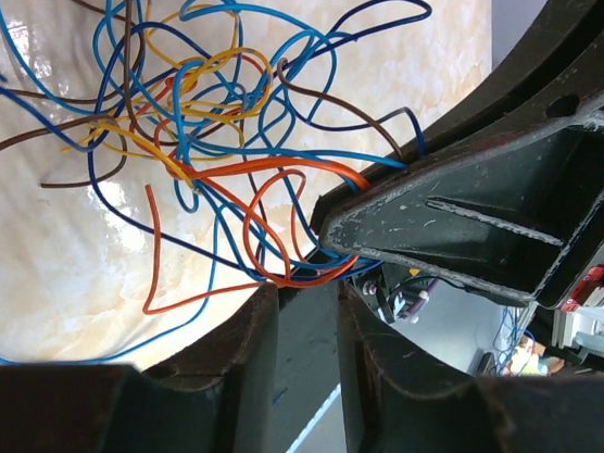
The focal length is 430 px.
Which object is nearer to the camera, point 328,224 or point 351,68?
point 328,224

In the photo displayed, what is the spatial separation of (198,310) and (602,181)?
0.674ft

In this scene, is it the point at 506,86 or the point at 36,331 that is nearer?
the point at 506,86

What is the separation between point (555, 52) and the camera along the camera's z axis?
0.432 ft

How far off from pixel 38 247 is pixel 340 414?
30.7cm

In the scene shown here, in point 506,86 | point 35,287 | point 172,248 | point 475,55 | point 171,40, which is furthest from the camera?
point 475,55

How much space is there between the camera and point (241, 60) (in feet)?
0.784

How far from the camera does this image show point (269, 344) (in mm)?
115

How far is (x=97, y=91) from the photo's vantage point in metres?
0.185

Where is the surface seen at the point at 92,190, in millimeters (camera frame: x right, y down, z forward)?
(-94, -16, 191)

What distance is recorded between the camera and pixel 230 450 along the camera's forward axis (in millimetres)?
62

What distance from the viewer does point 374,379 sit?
69 millimetres

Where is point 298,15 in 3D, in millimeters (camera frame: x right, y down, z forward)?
(-2, -130, 265)

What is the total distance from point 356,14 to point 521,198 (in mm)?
222

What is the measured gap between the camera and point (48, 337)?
0.618 ft

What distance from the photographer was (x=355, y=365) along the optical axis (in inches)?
3.32

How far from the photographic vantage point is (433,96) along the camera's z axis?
0.419m

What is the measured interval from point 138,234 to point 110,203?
0.022 meters

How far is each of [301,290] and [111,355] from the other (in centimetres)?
14.3

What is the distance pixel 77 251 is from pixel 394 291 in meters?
0.294

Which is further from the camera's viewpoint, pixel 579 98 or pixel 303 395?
pixel 303 395

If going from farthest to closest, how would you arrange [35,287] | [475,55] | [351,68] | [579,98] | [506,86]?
[475,55] > [351,68] > [35,287] > [506,86] > [579,98]

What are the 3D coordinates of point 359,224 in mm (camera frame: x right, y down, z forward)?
(18, -1, 132)
